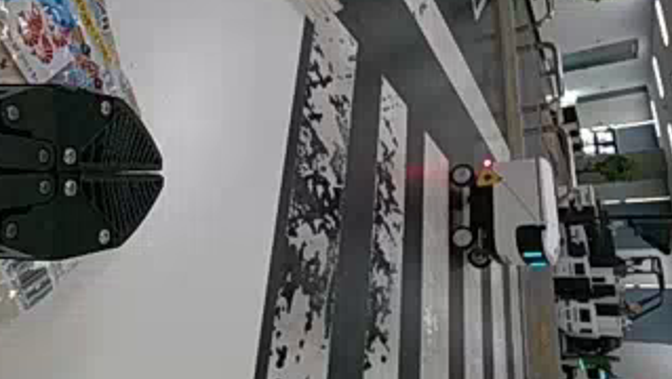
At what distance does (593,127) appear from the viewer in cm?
1224.7

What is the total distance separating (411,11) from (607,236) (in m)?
6.968

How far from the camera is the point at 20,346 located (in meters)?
0.251

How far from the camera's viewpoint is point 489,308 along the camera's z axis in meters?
4.378

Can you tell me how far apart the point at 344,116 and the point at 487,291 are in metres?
2.852

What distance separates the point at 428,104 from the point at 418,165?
62.1 cm

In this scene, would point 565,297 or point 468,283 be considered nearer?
point 468,283

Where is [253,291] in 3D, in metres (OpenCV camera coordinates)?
(-0.079, 0.097, 0.434)

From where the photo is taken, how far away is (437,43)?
385.4 cm

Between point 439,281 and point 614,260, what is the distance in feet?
23.323

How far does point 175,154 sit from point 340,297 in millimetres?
1766

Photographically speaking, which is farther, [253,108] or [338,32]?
[338,32]

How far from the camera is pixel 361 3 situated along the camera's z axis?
2.601 meters

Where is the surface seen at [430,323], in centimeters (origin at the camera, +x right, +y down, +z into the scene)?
(59.8, 85.3, 301.1)

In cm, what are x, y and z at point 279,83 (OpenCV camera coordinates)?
(-6.4, -12.0, 50.6)

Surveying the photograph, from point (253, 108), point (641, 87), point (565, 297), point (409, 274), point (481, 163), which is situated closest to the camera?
point (253, 108)

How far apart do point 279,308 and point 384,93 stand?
5.131ft

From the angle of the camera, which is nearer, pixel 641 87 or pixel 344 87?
pixel 344 87

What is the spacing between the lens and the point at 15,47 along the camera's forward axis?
0.632ft

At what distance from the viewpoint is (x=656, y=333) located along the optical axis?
10.735 m

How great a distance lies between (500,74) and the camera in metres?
6.452

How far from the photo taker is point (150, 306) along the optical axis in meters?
0.331

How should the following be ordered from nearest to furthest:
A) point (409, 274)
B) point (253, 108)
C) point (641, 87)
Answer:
1. point (253, 108)
2. point (409, 274)
3. point (641, 87)
